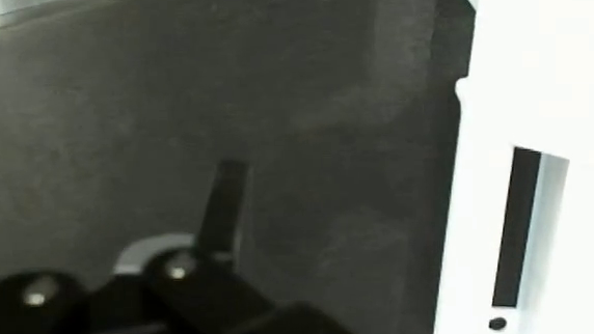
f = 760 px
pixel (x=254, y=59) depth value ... 30.8 centimeters
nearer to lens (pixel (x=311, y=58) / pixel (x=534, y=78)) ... pixel (x=534, y=78)
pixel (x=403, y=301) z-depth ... 35.0 centimeters
